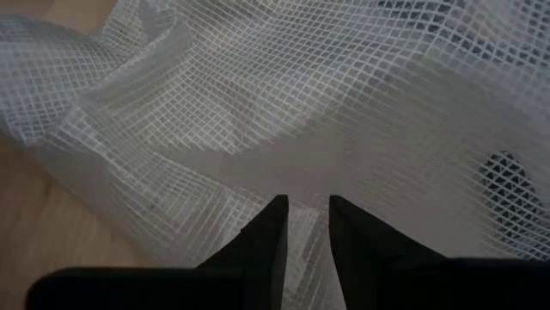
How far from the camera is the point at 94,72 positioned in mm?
144

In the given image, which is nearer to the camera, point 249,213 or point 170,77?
point 249,213

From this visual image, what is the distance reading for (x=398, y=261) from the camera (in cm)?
5.7

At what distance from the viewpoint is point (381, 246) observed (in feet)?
0.21

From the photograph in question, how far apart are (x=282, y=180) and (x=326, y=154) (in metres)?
0.02

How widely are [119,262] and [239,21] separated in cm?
13.7

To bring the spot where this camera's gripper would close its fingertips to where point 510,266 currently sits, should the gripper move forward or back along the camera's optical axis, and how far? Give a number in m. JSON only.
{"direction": "back", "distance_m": 0.075}

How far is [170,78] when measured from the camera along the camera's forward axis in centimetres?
15.3

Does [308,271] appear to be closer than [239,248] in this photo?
No

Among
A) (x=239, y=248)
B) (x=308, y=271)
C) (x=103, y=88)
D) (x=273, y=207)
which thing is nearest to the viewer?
(x=239, y=248)

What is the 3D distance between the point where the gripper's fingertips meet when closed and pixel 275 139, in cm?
3.5

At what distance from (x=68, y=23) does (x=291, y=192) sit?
0.558 ft

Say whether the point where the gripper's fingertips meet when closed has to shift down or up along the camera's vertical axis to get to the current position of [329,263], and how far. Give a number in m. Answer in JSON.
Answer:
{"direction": "down", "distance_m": 0.025}

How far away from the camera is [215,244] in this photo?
119 mm

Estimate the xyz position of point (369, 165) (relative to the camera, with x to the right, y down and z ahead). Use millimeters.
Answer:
(42, 4, 126)

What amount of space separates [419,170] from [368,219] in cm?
5.7

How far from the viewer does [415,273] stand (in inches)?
1.87

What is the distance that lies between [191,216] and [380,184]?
8.5 centimetres

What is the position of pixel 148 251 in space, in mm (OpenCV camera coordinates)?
(-55, 40, 117)

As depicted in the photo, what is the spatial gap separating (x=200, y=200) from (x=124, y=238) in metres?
0.04

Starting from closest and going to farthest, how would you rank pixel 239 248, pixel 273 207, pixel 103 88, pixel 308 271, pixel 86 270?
pixel 86 270
pixel 239 248
pixel 273 207
pixel 308 271
pixel 103 88

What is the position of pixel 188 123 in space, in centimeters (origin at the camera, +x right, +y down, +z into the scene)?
(-4.5, -1.7, 14.3)

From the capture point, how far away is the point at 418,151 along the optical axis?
0.399ft

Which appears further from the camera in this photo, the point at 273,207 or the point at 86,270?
the point at 273,207

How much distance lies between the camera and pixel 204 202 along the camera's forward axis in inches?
4.97

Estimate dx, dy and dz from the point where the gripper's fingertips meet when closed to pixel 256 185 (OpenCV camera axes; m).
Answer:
(-0.020, -0.006, 0.022)

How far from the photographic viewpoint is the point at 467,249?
0.12m
